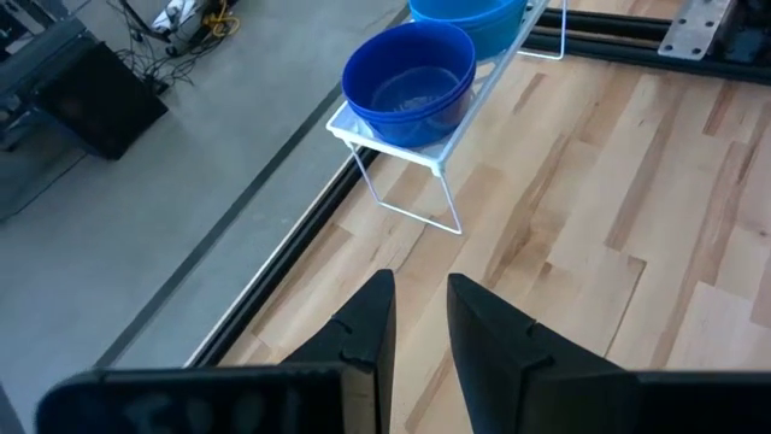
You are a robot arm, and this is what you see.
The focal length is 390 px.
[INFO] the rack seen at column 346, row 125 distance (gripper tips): 0.31 metres
